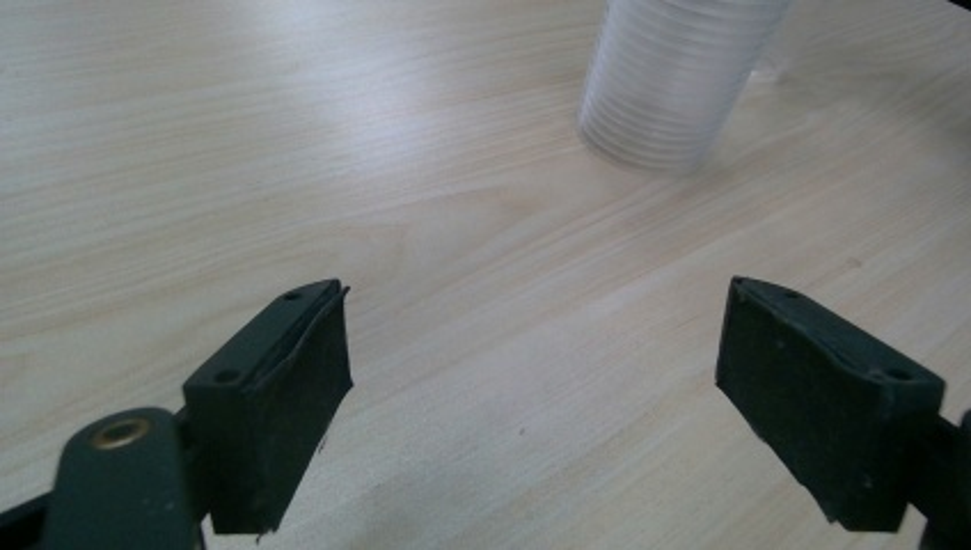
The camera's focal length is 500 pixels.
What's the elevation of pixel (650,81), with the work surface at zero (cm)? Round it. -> 4 centimeters
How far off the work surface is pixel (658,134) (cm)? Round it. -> 2 centimeters
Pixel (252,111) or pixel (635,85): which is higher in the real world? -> pixel (635,85)
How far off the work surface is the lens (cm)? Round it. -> 15 centimeters
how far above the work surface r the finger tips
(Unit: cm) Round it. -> 6 centimeters
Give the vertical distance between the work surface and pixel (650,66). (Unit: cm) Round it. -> 5 centimeters
